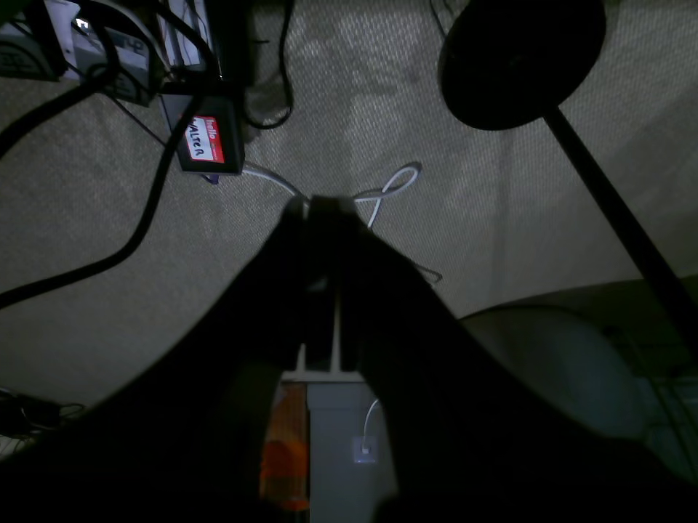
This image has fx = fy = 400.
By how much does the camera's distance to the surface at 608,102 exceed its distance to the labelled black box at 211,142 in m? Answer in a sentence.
The extra depth of the surface at 608,102 over the labelled black box at 211,142 is 0.090 m.
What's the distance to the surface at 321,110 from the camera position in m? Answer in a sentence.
The camera is separated from the surface at 321,110 by 0.642 m.
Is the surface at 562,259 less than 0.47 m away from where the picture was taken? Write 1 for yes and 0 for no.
0
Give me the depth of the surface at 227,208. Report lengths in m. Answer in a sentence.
From the lens, the surface at 227,208 is about 0.797 m away.
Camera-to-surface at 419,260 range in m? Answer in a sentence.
Seen from the camera, the surface at 419,260 lies at a depth of 0.960 m.
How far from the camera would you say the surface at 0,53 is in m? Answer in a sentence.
Seen from the camera, the surface at 0,53 lies at a depth of 0.524 m.
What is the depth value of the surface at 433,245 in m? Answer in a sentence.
The surface at 433,245 has a depth from the camera of 0.924 m.
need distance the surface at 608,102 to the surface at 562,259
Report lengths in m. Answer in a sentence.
distance from the surface at 608,102 to the surface at 562,259 is roughly 0.431 m
